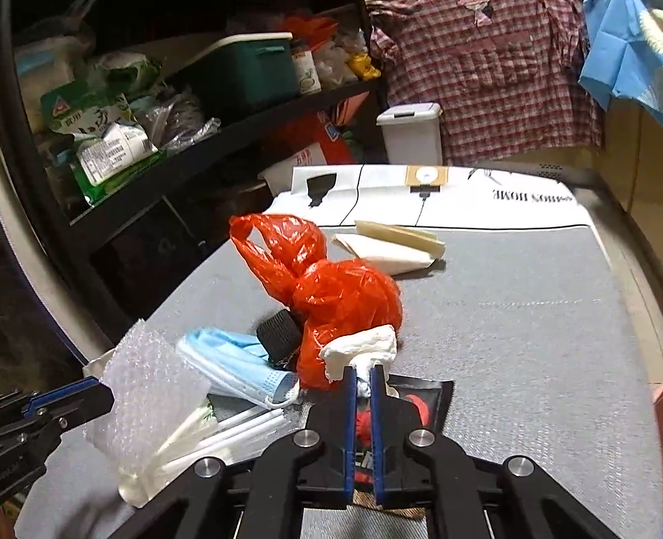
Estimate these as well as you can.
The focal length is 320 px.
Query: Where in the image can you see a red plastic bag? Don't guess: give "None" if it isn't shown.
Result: (346, 297)
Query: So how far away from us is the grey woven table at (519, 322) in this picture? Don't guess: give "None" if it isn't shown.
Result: 8.0 in
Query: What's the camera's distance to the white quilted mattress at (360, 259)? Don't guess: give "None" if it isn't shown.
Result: None
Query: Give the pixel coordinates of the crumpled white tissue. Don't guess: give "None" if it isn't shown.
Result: (357, 351)
